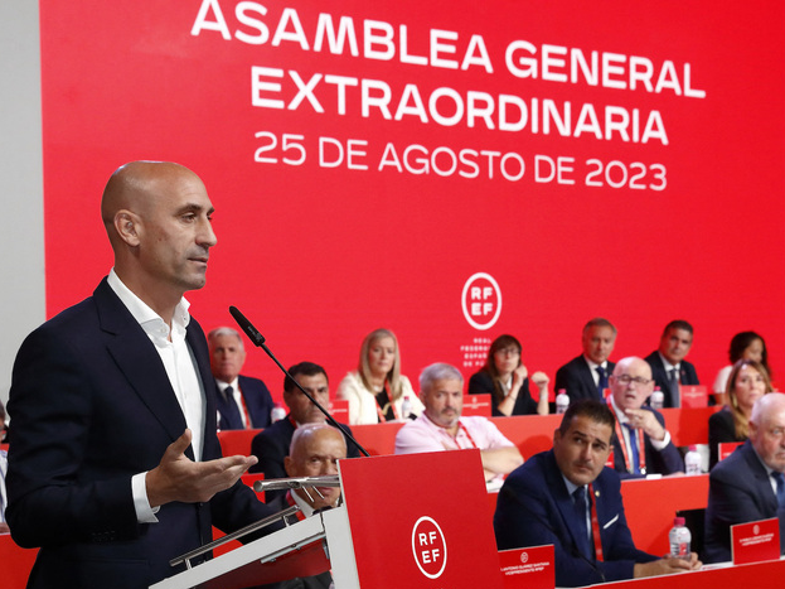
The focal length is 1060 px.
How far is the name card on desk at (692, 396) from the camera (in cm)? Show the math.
Edges: (680, 396), (708, 396)
Actual size ≈ 18.5 cm
Apparent size = 708 − 680 = 28 px
Depth = focal length × actual size ÷ apparent size = 1060 × 18.5 ÷ 28 = 700.4 cm
